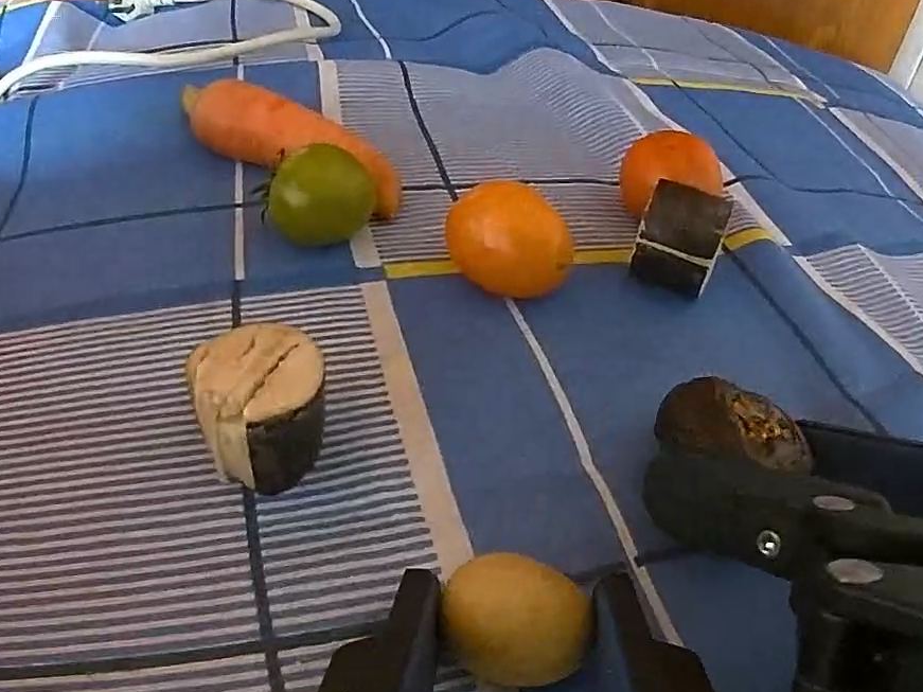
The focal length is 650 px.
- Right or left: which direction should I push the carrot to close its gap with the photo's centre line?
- right
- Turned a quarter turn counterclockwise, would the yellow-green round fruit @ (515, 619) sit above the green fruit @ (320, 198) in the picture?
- yes
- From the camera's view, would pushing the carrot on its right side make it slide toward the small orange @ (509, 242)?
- no
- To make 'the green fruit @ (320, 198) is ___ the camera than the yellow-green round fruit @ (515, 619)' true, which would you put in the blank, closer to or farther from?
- farther from
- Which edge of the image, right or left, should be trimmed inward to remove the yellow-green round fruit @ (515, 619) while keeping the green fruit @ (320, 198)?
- right
